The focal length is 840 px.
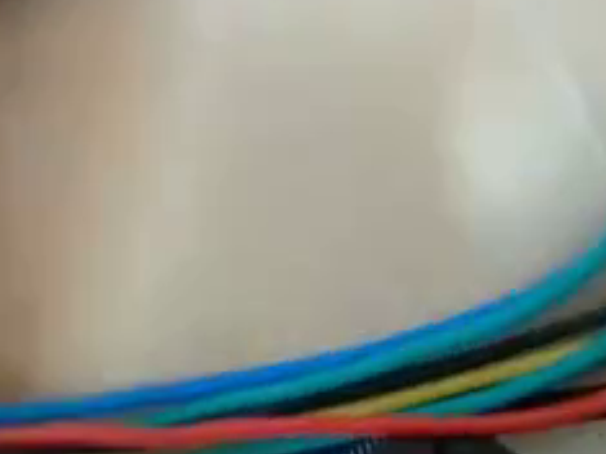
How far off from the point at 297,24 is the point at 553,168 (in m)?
0.040

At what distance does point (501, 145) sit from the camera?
115 millimetres

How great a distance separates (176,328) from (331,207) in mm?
26

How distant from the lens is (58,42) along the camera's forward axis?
109mm

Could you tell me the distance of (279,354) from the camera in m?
0.114

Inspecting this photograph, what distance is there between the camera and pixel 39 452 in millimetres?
108

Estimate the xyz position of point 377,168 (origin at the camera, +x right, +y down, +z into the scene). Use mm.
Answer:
(10, -8, 115)

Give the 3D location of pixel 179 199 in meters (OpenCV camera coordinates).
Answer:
(-0.016, -0.003, 0.110)

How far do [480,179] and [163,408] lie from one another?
0.173 ft

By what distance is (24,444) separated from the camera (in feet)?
0.354

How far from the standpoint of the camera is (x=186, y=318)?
4.35 inches

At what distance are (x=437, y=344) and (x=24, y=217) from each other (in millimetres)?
57

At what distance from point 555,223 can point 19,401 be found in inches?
3.00

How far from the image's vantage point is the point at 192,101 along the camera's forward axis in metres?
0.110

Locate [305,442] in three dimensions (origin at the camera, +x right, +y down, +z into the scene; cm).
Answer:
(0.0, 3.0, 11.4)

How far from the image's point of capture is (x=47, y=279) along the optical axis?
0.363 feet

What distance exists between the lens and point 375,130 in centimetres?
11.5

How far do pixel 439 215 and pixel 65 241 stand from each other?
50 mm
